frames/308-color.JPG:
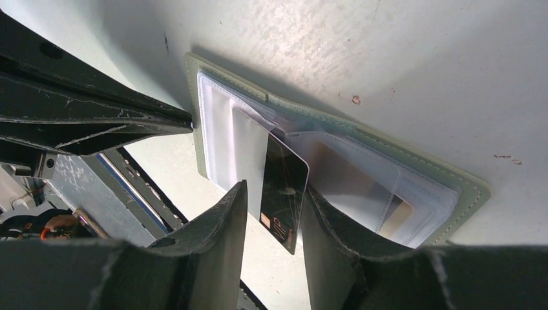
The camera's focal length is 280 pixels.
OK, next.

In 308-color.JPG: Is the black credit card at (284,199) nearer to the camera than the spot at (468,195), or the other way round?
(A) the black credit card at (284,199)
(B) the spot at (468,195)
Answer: B
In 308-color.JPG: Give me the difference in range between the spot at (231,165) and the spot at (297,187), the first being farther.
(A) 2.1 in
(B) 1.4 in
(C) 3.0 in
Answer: B
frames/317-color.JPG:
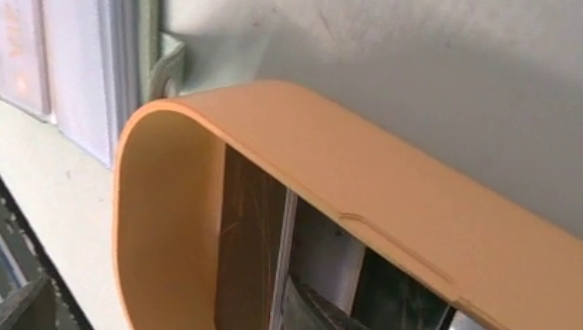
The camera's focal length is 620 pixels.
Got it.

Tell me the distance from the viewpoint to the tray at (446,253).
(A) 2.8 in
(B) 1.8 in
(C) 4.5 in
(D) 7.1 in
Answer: C
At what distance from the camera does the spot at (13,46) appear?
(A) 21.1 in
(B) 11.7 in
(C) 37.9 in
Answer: B
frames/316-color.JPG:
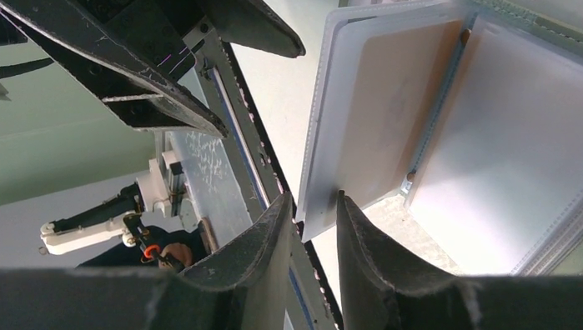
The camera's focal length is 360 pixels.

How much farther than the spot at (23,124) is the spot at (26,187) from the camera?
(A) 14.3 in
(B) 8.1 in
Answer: A
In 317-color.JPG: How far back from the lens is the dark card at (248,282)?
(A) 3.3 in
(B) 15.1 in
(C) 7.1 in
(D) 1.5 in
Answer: C
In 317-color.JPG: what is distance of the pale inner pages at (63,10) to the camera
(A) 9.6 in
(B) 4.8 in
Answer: A
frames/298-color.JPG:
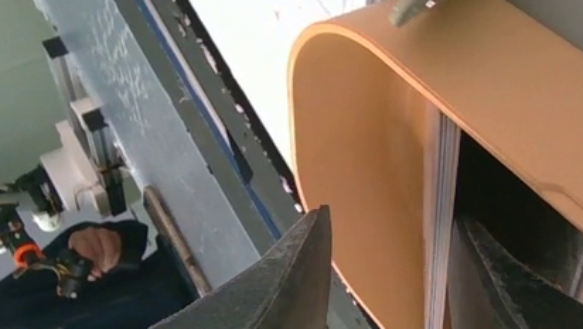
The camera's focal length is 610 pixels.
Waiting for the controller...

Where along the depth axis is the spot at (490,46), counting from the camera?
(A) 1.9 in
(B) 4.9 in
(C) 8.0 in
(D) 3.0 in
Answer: B
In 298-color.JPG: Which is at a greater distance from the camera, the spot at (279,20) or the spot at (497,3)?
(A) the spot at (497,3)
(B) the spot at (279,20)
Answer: B
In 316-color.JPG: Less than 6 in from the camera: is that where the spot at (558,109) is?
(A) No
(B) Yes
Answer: B
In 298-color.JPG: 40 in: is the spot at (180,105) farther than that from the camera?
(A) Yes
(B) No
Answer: B
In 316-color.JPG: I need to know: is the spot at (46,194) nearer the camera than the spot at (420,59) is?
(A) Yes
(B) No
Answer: B
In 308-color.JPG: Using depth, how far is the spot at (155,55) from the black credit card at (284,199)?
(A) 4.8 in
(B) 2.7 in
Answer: A
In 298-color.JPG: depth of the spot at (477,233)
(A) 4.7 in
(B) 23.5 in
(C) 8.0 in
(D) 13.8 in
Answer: A
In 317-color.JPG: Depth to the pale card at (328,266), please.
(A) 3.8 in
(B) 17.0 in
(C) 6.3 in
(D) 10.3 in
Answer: C
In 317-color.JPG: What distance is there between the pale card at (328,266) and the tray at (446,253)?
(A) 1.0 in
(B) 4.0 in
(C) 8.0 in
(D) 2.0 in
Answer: D
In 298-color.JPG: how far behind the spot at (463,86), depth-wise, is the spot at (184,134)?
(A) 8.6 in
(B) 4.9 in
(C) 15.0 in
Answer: C
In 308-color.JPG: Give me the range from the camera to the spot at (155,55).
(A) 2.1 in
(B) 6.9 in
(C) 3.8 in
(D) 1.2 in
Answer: B
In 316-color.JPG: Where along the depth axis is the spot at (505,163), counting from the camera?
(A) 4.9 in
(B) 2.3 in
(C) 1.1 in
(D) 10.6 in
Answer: A
